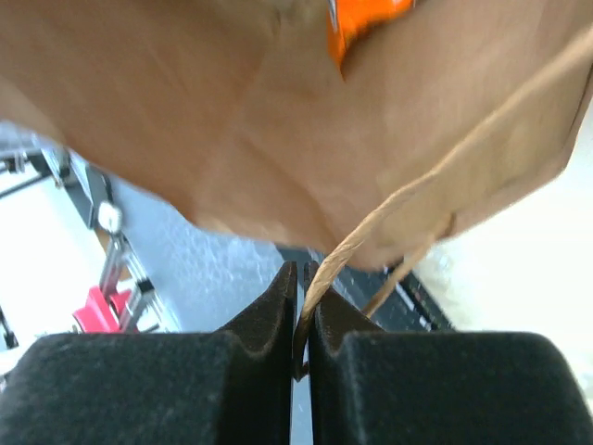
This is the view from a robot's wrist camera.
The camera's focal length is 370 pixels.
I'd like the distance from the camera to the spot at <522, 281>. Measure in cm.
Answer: 25.3 centimetres
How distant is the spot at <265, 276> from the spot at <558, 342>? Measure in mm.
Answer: 302 millimetres
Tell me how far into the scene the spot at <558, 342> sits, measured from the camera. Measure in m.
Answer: 0.249 metres
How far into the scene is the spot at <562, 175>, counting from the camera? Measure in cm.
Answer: 21.8 centimetres
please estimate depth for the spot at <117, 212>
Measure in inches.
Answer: 27.0 inches
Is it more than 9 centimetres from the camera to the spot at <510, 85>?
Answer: yep
